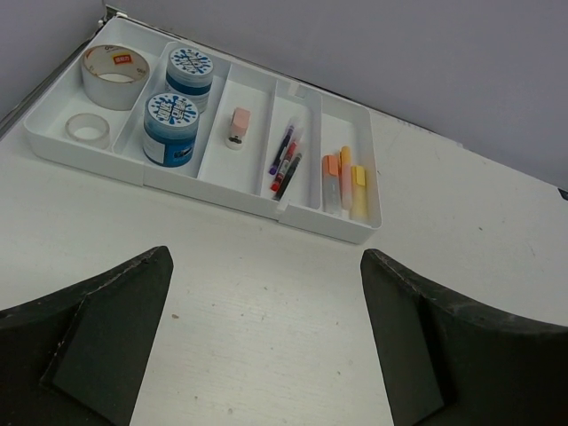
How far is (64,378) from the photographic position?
7.8 centimetres

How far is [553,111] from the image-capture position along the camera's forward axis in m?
0.688

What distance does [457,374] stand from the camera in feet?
0.230

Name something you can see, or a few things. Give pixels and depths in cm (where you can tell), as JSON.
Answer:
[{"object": "white tray", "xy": [227, 163], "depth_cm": 48.5}, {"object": "pink eraser", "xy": [237, 124], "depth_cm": 47.9}, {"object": "smaller clear tape roll", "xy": [88, 130]}, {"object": "tan tape roll", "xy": [114, 64], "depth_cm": 48.4}]

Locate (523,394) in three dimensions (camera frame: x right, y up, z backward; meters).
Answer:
(0.040, -0.029, -0.056)

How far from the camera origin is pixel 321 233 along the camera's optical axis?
0.473 meters

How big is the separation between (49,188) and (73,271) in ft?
0.349

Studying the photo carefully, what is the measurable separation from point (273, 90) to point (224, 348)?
420mm

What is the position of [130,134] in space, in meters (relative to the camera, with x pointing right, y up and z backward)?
(-0.193, 0.107, -0.455)

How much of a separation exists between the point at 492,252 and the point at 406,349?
0.580 meters

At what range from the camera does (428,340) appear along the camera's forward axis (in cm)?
8.4

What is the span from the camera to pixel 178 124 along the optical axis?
40.1cm

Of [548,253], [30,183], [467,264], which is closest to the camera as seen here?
[30,183]

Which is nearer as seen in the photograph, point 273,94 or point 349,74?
point 273,94

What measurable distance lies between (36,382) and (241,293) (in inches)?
12.91

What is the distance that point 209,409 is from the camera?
0.319m

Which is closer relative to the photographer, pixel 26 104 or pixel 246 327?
pixel 246 327

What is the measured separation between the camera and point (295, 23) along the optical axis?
24.41 inches
